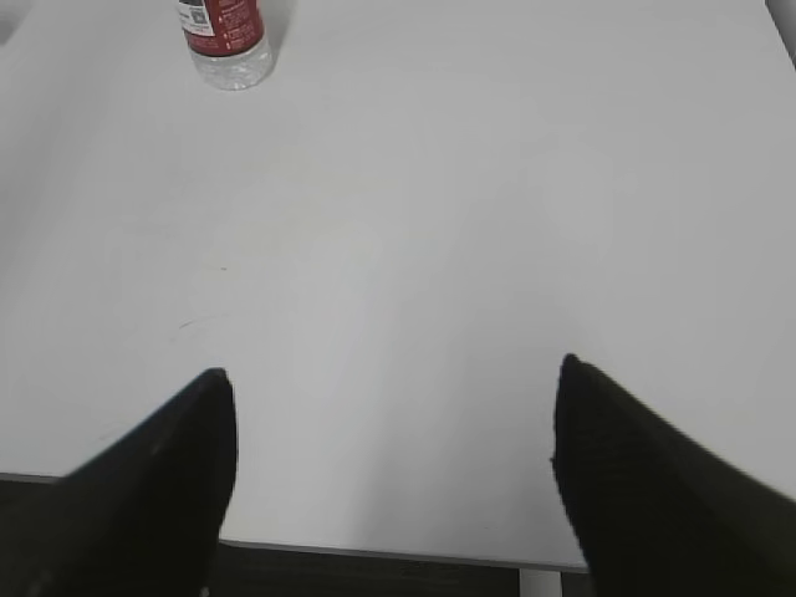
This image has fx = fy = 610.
What left/right and up/down correction puts the bottle located at (x=225, y=41) dead ahead of the jaws?
0.120 metres left, 0.042 metres up
How far does the TCP still need to travel forward to reach the level of the bottle located at (x=225, y=41)?
About 0.401 metres
